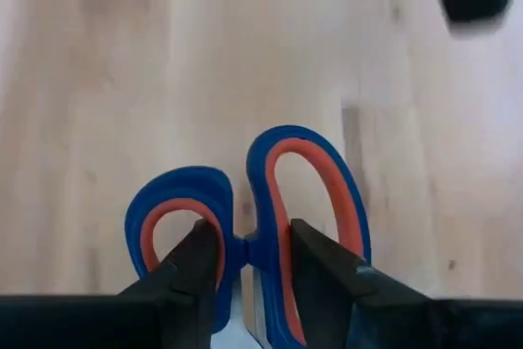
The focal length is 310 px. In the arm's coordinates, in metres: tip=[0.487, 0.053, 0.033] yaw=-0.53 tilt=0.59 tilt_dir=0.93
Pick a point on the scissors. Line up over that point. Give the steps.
Scissors: at (191, 188)
Going straight down, the gripper lands at: (250, 227)
Gap right in the picture ≈ -0.020 m
Gap up in the picture ≈ 0.011 m
Picture right, in the arm's axes = (cos(yaw), sin(yaw)) = (cos(-0.53), sin(-0.53)) = (0.863, -0.506)
Picture up, in the arm's axes = (-sin(yaw), cos(yaw)) = (0.506, 0.863)
Move = gap right * picture right + gap up * picture up = -0.020 * (0.863, -0.506) + 0.011 * (0.506, 0.863) = (-0.012, 0.020) m
Goal = tip + move = (0.487, 0.053) + (-0.012, 0.020) = (0.475, 0.073) m
Length of the move = sqrt((-0.012)^2 + 0.020^2) = 0.023 m
Lined up to begin with (within 0.02 m)? 0.023 >= 0.02, so no
